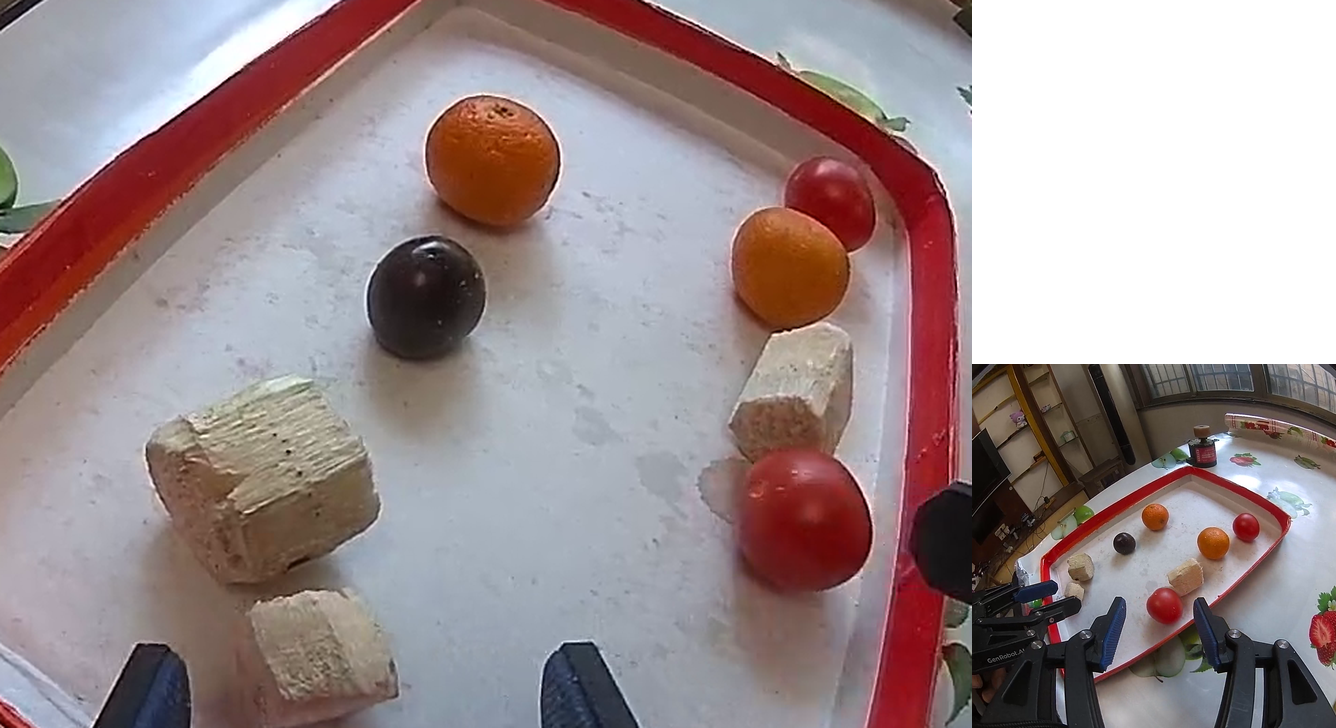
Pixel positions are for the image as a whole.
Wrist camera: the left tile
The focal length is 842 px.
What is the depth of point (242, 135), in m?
0.214
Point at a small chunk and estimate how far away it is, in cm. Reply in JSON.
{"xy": [321, 677], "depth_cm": 13.0}
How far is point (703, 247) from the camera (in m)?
0.235
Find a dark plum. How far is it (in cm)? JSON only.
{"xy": [427, 296], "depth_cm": 18.0}
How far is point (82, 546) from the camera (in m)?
0.159
